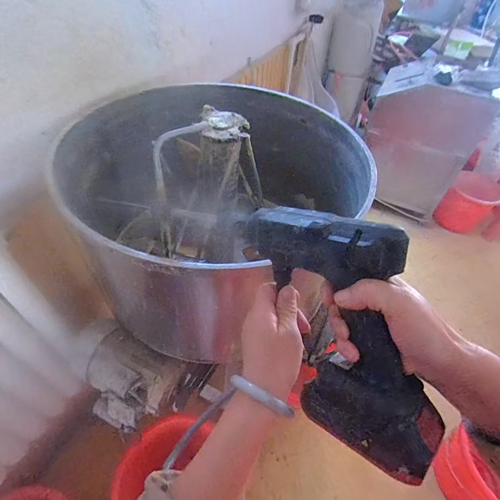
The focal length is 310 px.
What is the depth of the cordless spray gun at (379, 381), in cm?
29.3
